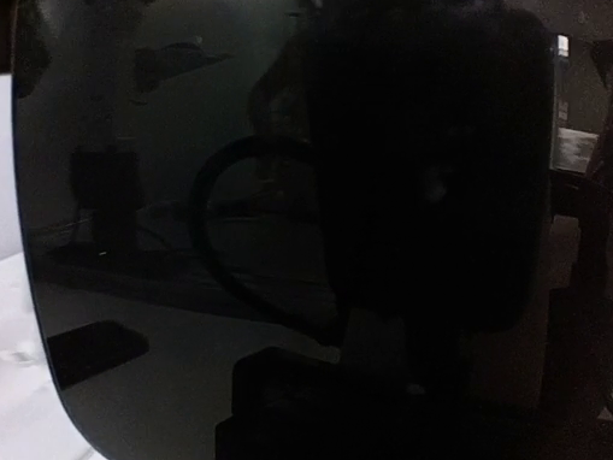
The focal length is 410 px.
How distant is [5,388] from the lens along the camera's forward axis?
0.752ft

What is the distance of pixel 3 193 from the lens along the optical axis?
0.448 meters

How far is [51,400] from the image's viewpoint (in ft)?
0.726

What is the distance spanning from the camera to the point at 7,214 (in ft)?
1.505

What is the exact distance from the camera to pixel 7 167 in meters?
0.451

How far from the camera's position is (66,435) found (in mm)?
196

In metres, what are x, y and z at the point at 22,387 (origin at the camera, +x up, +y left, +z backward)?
(-0.112, 0.204, -0.234)

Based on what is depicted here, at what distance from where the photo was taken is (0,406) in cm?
21.1

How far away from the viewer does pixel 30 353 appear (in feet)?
0.690

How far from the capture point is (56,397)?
22.5 cm
